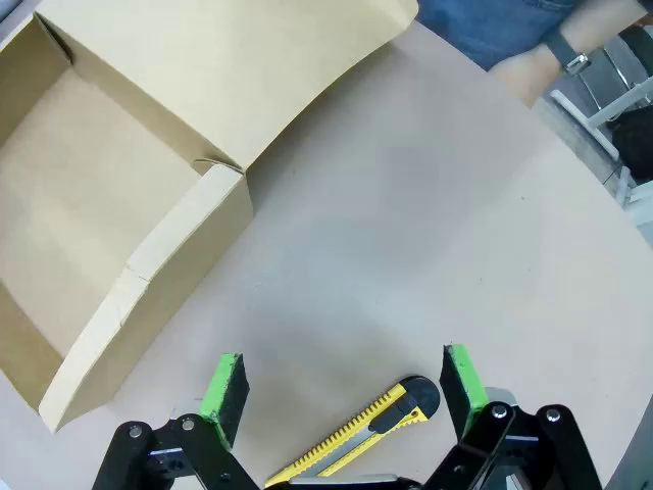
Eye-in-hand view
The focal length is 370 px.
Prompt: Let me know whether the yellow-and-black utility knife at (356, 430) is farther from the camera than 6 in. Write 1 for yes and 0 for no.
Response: 1

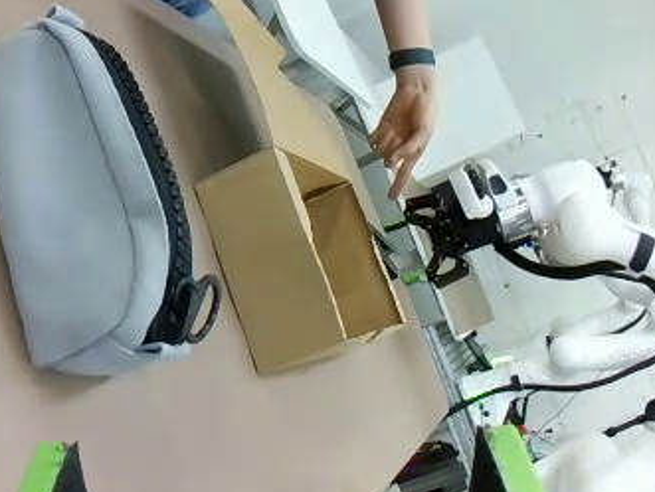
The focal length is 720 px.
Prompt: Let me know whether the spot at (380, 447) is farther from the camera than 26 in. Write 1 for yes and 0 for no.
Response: 1

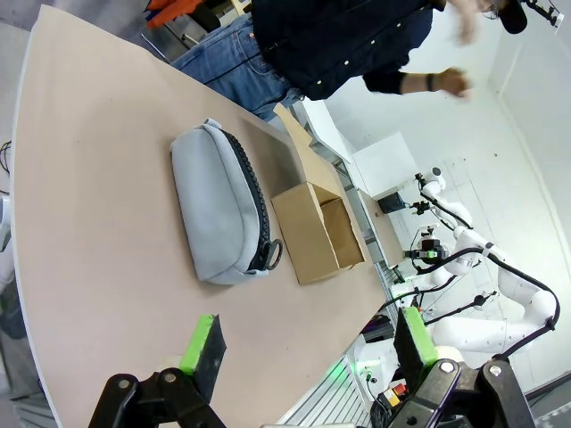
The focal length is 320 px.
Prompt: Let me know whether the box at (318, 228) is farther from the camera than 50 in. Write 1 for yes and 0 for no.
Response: 0

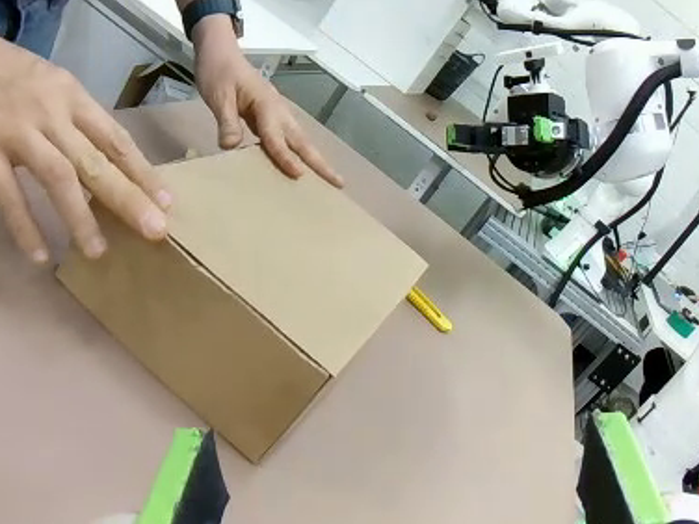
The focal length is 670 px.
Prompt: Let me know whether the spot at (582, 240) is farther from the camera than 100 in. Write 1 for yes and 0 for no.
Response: 0

